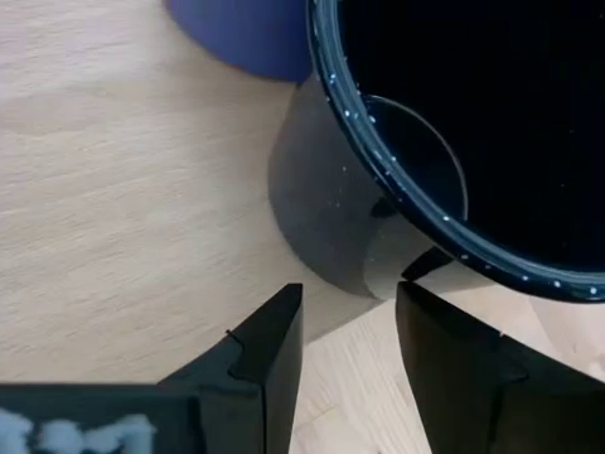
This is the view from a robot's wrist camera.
### Give an estimate of the distance between pixel x=169, y=53 and pixel x=261, y=346. Give it in cm.
13.5 cm.

### From the viewpoint of this shot, is pixel x=261, y=346 under 20 cm away?
Yes.

### Tell me the distance from the viewpoint to pixel x=153, y=136. Give it in cm.
15.1 cm.

### Give me the range from the camera to pixel x=169, y=53. Give it in cm.
16.0 cm.

### is the camera less than 8 cm away from pixel x=207, y=96
No.

### Which object lies further away from the lens, pixel x=18, y=37 or pixel x=495, y=333?
Pixel x=18, y=37.

### the depth at pixel x=169, y=246? Give it in cm.
14.2 cm.

